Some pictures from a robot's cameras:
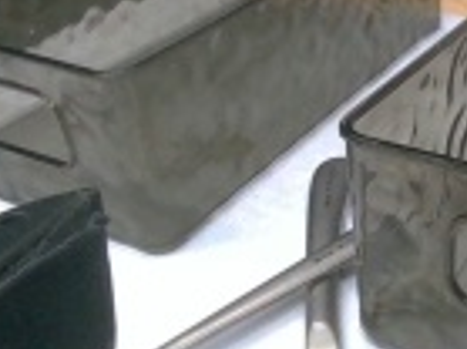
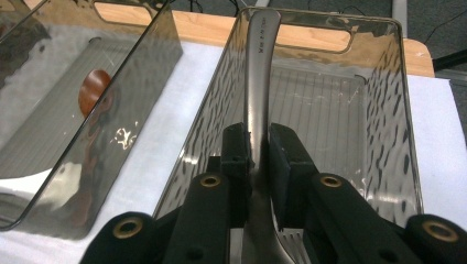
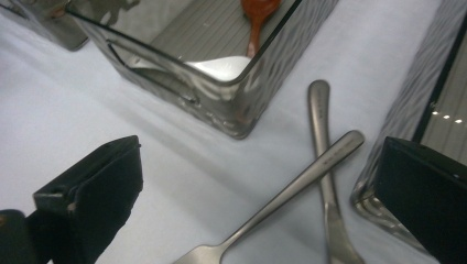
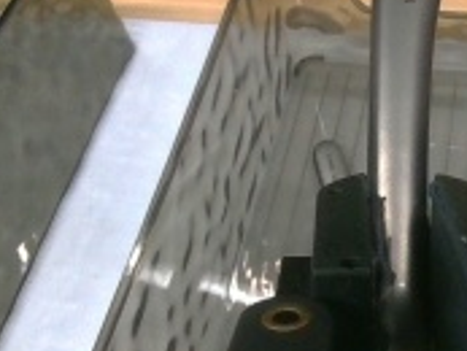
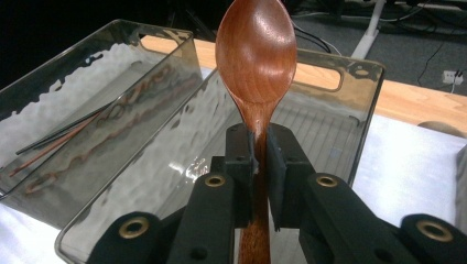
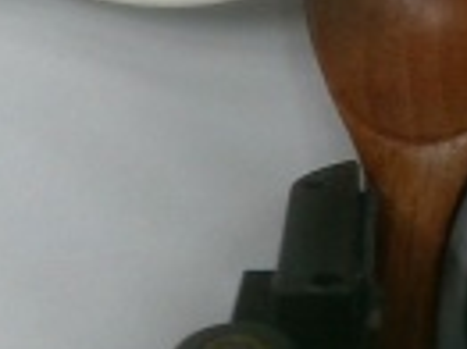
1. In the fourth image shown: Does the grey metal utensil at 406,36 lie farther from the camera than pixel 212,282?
no
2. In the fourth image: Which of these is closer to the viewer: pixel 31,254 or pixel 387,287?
pixel 387,287
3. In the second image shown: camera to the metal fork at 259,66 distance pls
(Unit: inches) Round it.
4 in
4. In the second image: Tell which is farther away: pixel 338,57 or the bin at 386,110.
pixel 338,57
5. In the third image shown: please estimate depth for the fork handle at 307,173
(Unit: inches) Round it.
7 in
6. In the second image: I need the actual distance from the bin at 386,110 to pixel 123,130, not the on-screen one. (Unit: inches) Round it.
10 in
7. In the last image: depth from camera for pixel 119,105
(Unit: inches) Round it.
5 in
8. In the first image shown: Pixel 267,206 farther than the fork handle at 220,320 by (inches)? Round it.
3 in
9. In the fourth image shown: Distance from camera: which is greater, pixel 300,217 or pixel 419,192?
pixel 300,217
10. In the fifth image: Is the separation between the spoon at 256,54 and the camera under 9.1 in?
yes
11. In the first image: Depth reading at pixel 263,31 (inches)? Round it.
12 in
